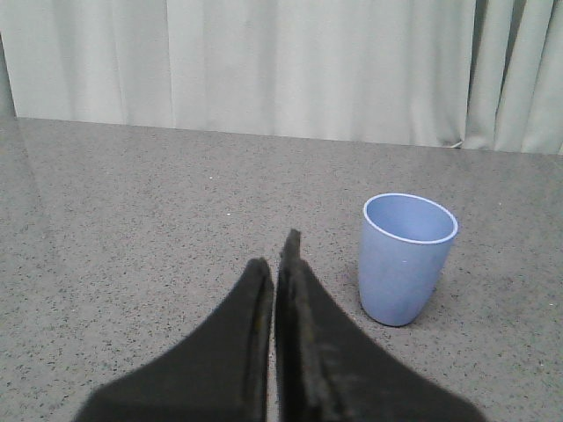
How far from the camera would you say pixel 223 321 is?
84 mm

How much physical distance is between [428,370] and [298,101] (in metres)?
0.523

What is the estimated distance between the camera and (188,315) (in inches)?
15.83

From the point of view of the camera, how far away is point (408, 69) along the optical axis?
2.398ft

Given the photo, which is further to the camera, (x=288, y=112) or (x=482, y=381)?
(x=288, y=112)

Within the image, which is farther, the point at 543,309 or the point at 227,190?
the point at 227,190

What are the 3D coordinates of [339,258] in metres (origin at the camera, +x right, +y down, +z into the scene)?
(0.065, 0.076, 0.490)

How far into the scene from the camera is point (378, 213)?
40.4 cm

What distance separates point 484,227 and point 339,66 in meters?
0.352

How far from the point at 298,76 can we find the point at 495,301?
48.0 centimetres

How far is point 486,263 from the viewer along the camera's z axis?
0.497 metres

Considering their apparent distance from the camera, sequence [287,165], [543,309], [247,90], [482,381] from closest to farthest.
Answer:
[482,381] < [543,309] < [287,165] < [247,90]

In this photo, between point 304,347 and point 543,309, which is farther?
point 543,309

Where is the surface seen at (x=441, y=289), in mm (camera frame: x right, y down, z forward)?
(166, 103, 454)

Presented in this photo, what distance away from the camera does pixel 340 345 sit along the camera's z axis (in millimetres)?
76

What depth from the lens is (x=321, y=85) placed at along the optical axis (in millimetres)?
758

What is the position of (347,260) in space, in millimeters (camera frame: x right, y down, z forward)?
(73, 78, 486)

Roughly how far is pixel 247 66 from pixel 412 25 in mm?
275

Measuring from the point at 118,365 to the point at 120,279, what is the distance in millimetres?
107

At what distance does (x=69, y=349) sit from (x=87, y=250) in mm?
138

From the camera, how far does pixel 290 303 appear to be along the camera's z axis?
9.9 centimetres

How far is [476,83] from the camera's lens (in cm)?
73.4

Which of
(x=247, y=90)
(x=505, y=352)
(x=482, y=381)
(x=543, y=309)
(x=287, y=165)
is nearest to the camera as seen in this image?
(x=482, y=381)
